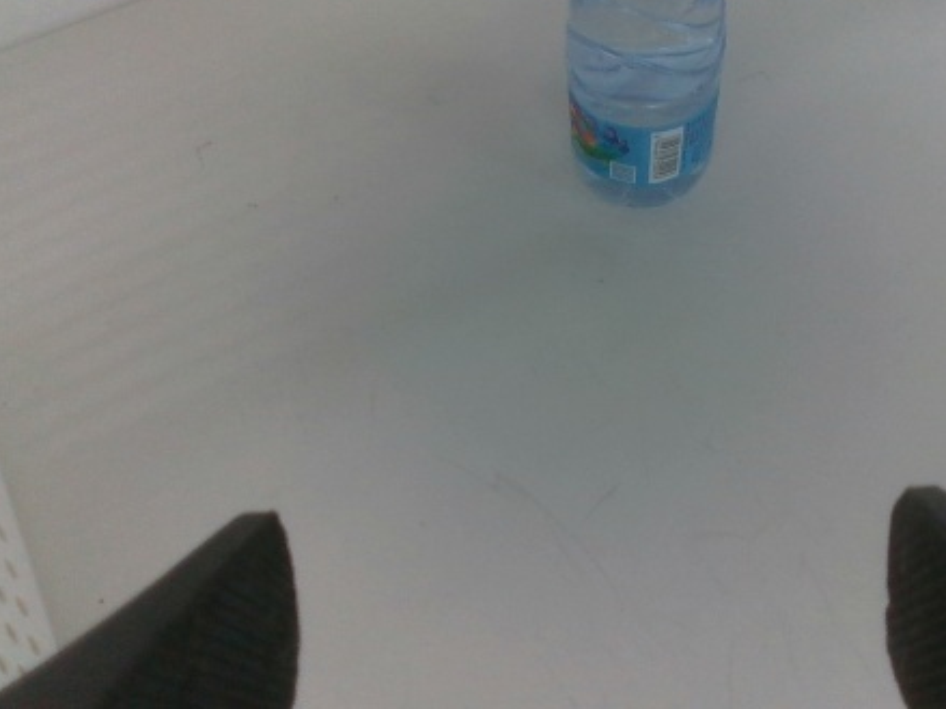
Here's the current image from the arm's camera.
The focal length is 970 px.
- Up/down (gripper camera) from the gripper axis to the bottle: up
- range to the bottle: 0.374 m
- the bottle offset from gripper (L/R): 0.026 m right
